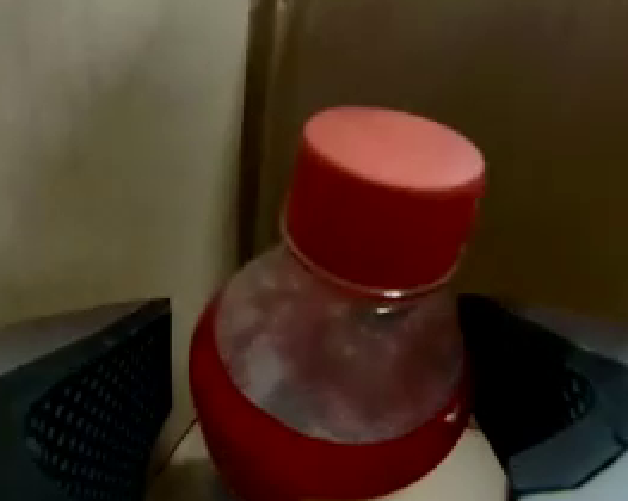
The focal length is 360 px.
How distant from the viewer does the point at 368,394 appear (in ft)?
0.23

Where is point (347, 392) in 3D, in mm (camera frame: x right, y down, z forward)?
(6, 27, 70)

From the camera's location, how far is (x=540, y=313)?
7.0 centimetres

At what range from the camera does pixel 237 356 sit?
7.1 cm

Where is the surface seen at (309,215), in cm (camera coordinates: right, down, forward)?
(-0.1, -0.5, 5.6)

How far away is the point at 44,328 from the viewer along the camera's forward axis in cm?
6.6

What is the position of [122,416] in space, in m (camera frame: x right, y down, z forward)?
(-0.038, 0.036, 0.072)

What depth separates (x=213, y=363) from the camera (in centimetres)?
7.5

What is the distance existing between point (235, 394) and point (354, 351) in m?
0.03

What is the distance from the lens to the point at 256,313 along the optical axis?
7.0cm

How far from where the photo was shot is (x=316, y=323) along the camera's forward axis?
63mm

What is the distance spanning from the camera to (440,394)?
74 mm

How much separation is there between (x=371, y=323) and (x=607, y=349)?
1.60 inches

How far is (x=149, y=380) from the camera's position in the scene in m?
0.08
